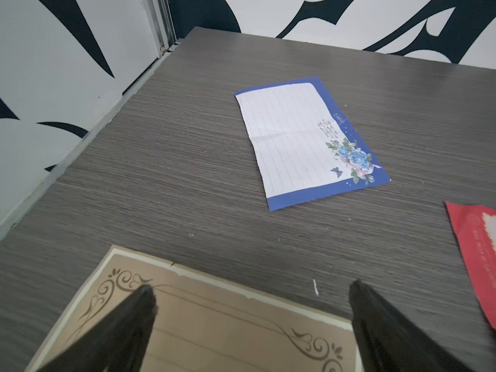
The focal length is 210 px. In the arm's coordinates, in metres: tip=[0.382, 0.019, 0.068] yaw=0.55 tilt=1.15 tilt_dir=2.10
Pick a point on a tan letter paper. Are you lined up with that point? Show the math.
Tan letter paper: pixel (220, 332)
Going straight down, the gripper lands at: (247, 312)
Error right in the picture ~ -0.017 m
Error up in the picture ~ -0.010 m
Picture right, in the arm's axes = (cos(yaw), sin(yaw)) = (cos(0.55), sin(0.55)) = (0.853, 0.523)
Picture up, in the arm's axes = (-sin(yaw), cos(yaw)) = (-0.523, 0.853)
Move = error right * picture right + error up * picture up = -0.017 * (0.853, 0.523) + (-0.010) * (-0.523, 0.853) = (-0.009, -0.017) m
Goal = tip + move = (0.382, 0.019) + (-0.009, -0.017) = (0.373, 0.002) m
Length of the move = sqrt((-0.009)**2 + (-0.017)**2) = 0.019 m
Lined up (within 0.02 m)? 0.019 < 0.02, so yes
